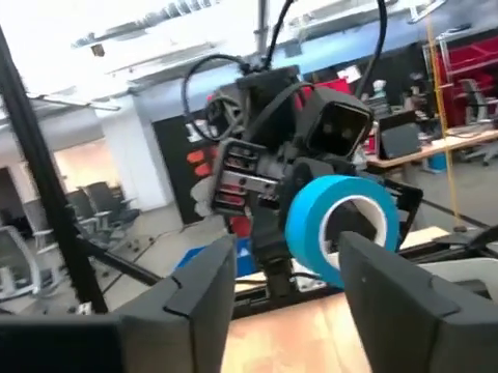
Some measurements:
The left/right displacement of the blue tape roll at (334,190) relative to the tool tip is 3.3 centimetres right.
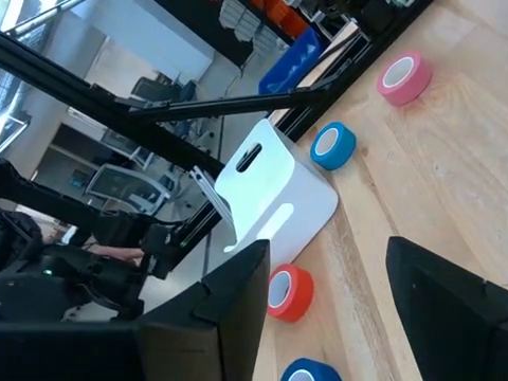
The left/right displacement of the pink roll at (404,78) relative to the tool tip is 11.4 centimetres right.
